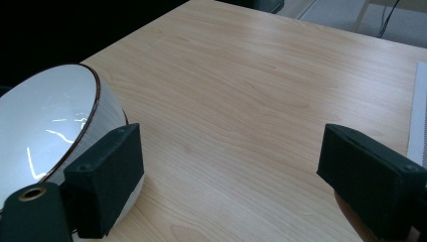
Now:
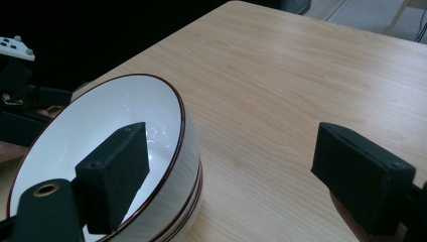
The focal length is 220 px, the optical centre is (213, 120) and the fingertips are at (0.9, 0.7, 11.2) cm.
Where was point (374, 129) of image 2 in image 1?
[314, 112]
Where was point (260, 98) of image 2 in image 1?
[214, 88]
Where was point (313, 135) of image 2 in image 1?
[260, 121]
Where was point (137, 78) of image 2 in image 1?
[69, 68]
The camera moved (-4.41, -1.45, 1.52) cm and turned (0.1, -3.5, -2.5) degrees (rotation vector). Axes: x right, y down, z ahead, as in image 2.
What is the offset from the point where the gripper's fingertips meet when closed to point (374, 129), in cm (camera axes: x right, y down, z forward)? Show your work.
Match in image 1: (314, 112)
Lens distortion: small
Corrected for the turn = (314, 112) rotated by (-0.1, 3.5, 2.5) degrees = (331, 117)
Disparity in x = 331 - 374 = -43 px
Pixels from centre = 331 - 213 = 118 px
Depth = (focal length · move right - pixels from centre · move ahead) / disparity = (220 · (-4.41) - 118 · 1.52) / (-43) = (-970.2 - 179.36) / (-43) = -1149.56 / (-43) = 26.7 cm
Right of the camera ≈ 19.8 cm
Down from the camera ≈ 1.1 cm
Offset = (right, down, depth) - fingertips = (19.8, 1.1, 26.7) - (0.9, 0.7, 11.2) = (18.9, 0.4, 15.5) cm
Would the fingertips close on that exact spot? no
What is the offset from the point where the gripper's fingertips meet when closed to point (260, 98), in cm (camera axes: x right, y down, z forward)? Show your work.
Match in image 1: (214, 88)
Lens distortion: small
Corrected for the turn = (214, 88) rotated by (-0.1, 3.5, 2.5) degrees = (229, 89)
Disparity in x = 229 - 260 = -31 px
Pixels from centre = 229 - 213 = 16 px
Depth = (focal length · move right - pixels from centre · move ahead) / disparity = (220 · (-4.41) - 16 · 1.52) / (-31) = (-970.2 - 24.32) / (-31) = -994.52 / (-31) = 32.1 cm
Right of the camera = (x - centre x) · depth / focal length = (260 - 213) · 32.1 / 220 = 6.9 cm
Down from the camera = (y - centre y) · depth / focal length = (98 - 120) · 32.1 / 220 = -3.2 cm
Offset = (right, down, depth) - fingertips = (6.9, -3.2, 32.1) - (0.9, 0.7, 11.2) = (6.0, -3.9, 20.9) cm
Would the fingertips close on that exact spot? no
